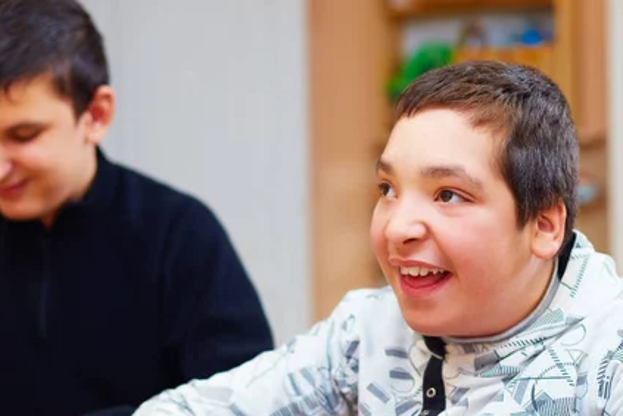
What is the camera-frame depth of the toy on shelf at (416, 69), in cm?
427.3
